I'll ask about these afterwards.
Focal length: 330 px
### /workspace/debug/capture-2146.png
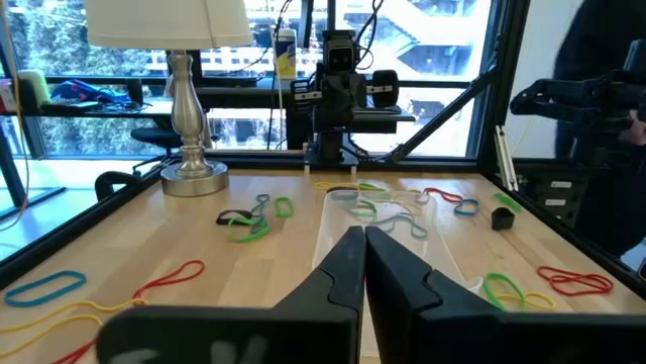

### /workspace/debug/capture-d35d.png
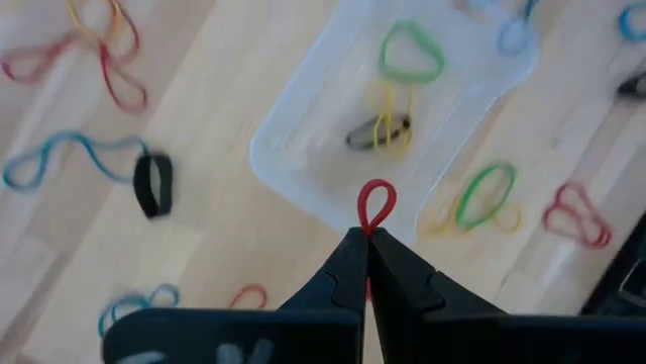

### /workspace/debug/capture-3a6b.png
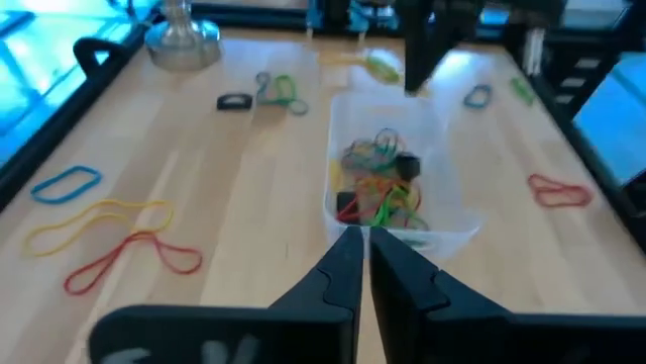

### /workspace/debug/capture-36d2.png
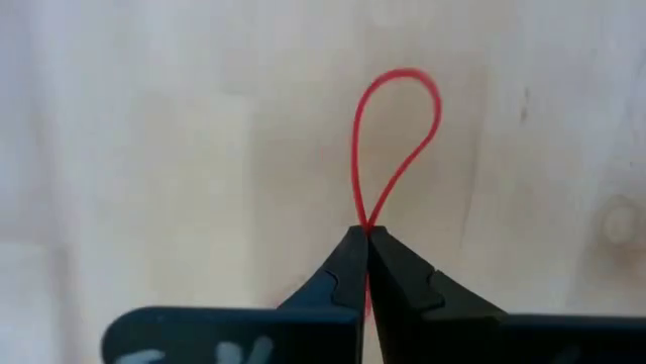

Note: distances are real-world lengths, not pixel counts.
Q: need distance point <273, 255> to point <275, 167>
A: 4.1 cm
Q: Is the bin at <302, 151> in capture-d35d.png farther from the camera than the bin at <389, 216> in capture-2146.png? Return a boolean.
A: false
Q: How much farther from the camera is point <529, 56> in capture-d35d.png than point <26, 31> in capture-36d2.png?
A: 17.5 cm
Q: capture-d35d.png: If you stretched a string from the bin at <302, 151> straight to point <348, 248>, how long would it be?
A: 22.9 cm
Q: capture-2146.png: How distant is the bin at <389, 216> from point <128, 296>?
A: 37.9 cm
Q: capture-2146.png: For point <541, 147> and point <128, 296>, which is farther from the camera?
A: point <541, 147>
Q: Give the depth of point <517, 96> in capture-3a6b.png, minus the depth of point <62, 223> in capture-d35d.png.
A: 25.8 cm
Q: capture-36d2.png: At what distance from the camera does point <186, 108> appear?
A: 13.8 cm
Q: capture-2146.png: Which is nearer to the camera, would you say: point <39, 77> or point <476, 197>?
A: point <476, 197>
